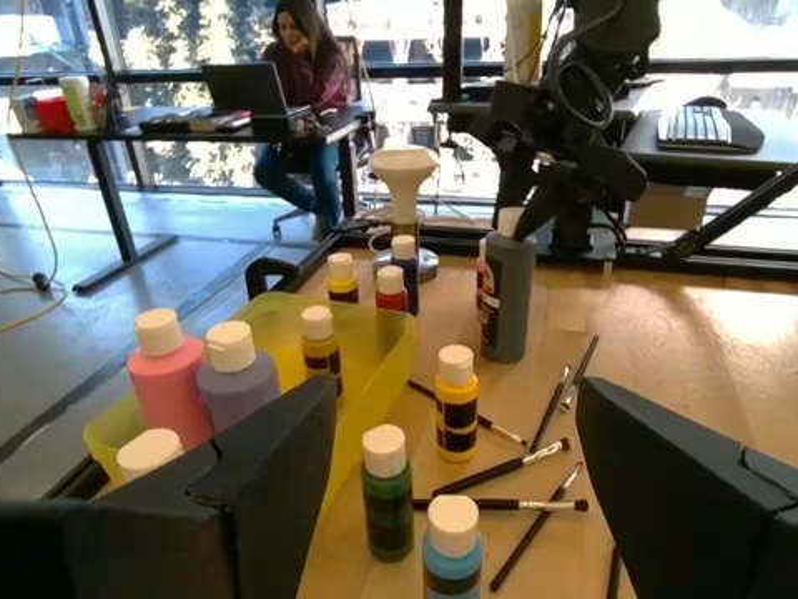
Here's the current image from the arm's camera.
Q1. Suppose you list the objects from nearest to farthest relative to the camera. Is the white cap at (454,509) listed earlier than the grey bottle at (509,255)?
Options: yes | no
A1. yes

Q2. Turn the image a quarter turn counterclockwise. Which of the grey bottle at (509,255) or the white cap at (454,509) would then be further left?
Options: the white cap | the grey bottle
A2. the grey bottle

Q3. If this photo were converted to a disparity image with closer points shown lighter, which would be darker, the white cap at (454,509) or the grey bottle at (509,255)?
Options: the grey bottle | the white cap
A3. the grey bottle

